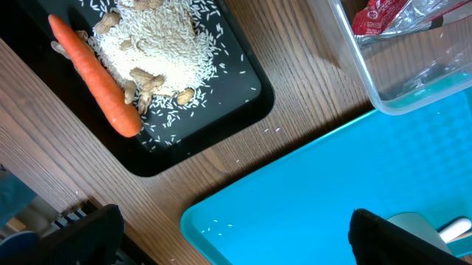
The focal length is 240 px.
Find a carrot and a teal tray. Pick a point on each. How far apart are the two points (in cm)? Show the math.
Carrot: pixel (122, 115), depth ≈ 25.6 cm
Teal tray: pixel (387, 165), depth ≈ 31.1 cm
Gap across the image ≈ 32.7 cm
Depth gap = 31.1 - 25.6 = 5.5 cm
Straight-line distance = √(gap across the image² + depth gap²) = √(32.7² + 5.5²) = 33.2 cm
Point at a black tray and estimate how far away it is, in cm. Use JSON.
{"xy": [238, 105], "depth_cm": 27.9}
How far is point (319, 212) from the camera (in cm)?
34.9
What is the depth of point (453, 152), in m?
0.301
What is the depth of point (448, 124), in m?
0.284
